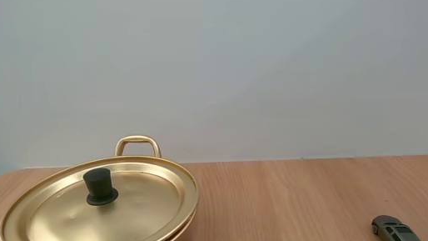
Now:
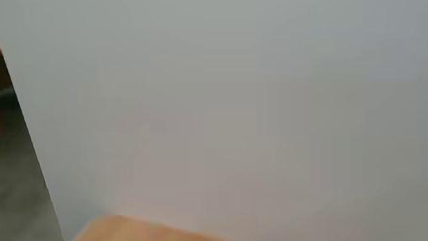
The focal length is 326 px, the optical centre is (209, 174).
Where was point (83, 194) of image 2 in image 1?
out of view
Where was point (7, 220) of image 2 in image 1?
out of view
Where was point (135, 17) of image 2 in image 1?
out of view
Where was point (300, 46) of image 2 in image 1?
out of view
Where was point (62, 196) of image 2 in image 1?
out of view
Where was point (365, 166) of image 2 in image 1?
[265, 26]
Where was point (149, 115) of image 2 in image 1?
[26, 22]
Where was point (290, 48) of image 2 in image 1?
out of view
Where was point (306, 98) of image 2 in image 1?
out of view
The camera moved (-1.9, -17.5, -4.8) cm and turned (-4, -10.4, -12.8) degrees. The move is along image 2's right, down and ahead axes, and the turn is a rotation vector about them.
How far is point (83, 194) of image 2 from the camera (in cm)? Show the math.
Match in image 1: out of view, so can't triangulate
Depth ~ 60.6 cm
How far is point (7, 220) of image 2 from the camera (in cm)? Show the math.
Match in image 1: out of view, so can't triangulate
Depth ~ 164.1 cm
